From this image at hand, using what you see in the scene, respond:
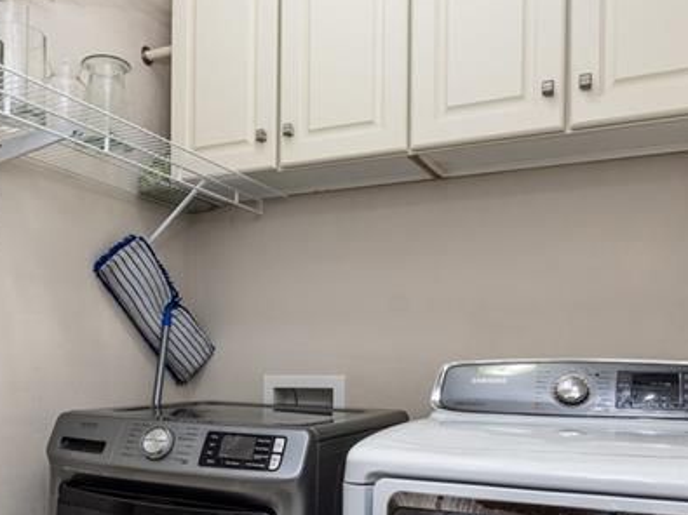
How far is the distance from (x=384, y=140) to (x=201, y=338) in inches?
37.6

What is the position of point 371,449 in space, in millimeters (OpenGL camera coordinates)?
(43, -359, -1292)

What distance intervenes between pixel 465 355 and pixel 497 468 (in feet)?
3.16

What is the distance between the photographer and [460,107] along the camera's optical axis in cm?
186

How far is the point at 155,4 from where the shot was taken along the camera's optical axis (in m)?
2.51

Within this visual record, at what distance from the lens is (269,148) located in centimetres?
204

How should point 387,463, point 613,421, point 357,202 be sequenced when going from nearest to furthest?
point 387,463, point 613,421, point 357,202

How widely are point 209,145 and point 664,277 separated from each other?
1.29m

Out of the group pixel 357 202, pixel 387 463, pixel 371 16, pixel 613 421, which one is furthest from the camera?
pixel 357 202

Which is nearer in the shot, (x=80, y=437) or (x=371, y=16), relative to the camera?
(x=80, y=437)

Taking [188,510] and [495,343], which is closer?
[188,510]

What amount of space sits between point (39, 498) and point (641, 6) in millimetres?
1892

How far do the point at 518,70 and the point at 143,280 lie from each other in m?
1.22

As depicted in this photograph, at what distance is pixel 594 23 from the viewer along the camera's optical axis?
1.76 m

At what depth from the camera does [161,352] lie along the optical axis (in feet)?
7.08

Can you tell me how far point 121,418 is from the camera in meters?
1.59

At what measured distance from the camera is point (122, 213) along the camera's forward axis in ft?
7.32

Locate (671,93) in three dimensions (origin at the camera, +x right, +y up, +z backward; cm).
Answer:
(68, 34, -169)

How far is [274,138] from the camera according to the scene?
6.66 ft

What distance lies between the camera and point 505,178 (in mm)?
2190

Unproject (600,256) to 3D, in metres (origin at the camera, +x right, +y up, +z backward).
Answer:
(0.67, -0.02, -2.06)

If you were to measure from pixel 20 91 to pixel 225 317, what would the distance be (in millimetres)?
1124

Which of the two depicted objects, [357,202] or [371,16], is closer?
[371,16]
